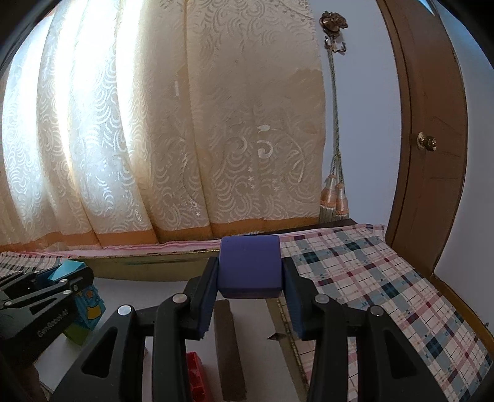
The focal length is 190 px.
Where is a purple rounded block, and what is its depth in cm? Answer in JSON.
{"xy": [249, 267], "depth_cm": 11.0}
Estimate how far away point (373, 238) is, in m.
0.302
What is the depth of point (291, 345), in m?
0.110
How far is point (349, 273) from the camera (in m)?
0.234
